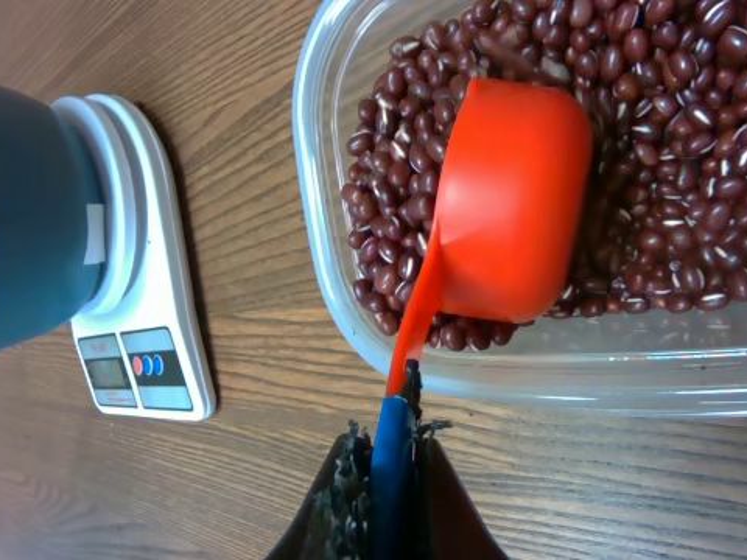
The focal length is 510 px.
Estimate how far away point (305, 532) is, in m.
0.06
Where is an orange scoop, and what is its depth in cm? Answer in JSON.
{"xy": [517, 164], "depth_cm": 10.7}
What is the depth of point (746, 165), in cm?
12.1
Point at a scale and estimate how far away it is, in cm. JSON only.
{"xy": [136, 332], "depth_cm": 32.9}
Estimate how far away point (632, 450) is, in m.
0.17
